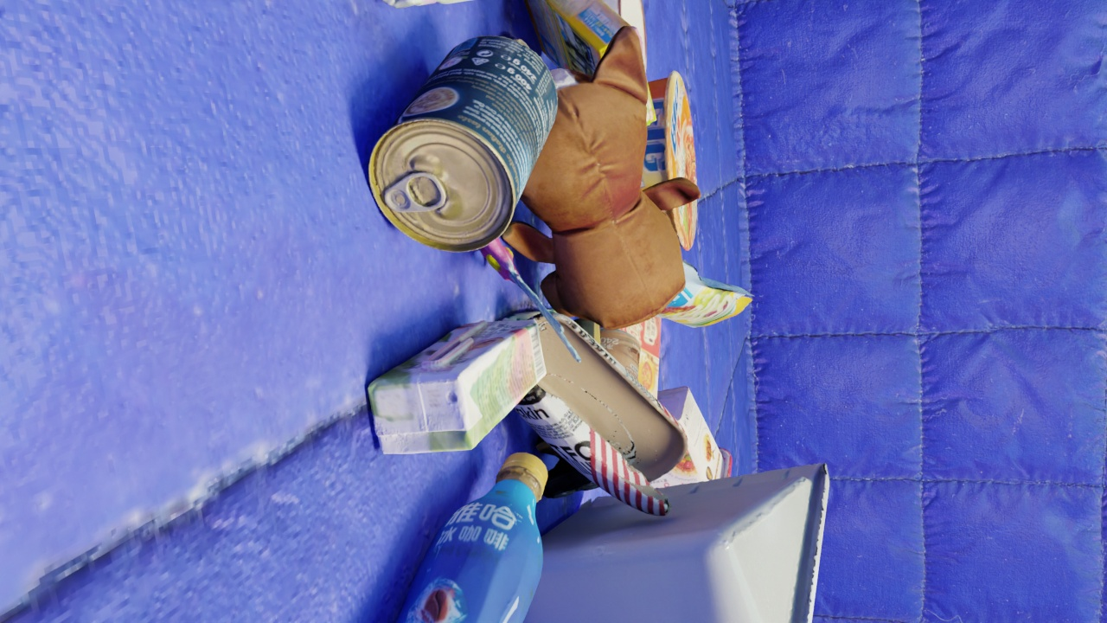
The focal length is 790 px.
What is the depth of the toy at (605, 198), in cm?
55.7
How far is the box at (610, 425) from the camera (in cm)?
55.8
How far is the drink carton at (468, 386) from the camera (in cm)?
43.8
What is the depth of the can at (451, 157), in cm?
43.0
